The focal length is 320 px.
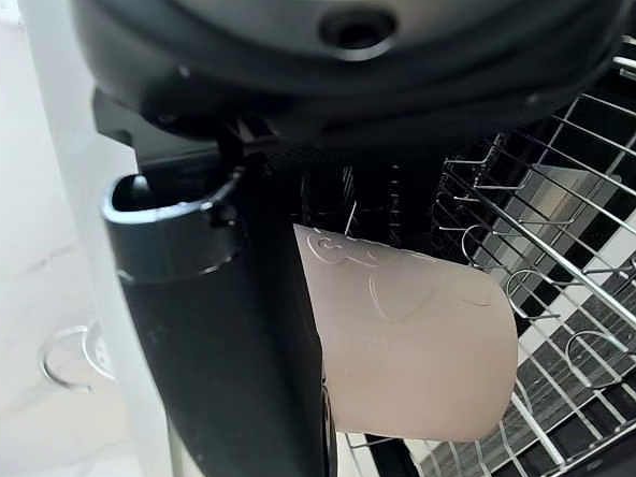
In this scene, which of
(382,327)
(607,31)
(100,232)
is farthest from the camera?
(100,232)

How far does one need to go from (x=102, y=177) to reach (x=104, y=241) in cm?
3.8

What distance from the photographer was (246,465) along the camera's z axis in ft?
0.223

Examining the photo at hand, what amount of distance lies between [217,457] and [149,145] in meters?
0.063

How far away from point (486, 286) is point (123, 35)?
122mm

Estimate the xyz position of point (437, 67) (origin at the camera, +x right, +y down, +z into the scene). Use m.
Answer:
(0.017, -0.024, 0.047)

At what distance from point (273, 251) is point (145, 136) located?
0.029 meters

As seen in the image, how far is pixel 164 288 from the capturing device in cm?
5.4

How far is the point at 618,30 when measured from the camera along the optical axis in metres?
0.049

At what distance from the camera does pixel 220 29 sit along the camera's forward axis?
0.046 meters

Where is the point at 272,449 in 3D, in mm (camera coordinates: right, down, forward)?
(-10, 45, 67)

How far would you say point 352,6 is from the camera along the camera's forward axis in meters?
0.042

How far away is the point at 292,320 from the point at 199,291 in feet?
0.068

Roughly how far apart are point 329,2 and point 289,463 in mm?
85

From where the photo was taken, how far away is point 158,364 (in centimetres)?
6.1

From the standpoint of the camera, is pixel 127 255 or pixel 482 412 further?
pixel 482 412

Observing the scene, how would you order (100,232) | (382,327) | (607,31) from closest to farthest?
1. (607,31)
2. (382,327)
3. (100,232)

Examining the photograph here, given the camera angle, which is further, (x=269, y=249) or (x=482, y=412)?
(x=482, y=412)

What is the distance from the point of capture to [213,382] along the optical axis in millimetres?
61

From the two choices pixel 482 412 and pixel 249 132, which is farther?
pixel 482 412

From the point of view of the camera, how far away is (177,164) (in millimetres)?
55

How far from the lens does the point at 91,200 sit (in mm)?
163

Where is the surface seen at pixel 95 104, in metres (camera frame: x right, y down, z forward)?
(-0.040, -0.024, 0.060)
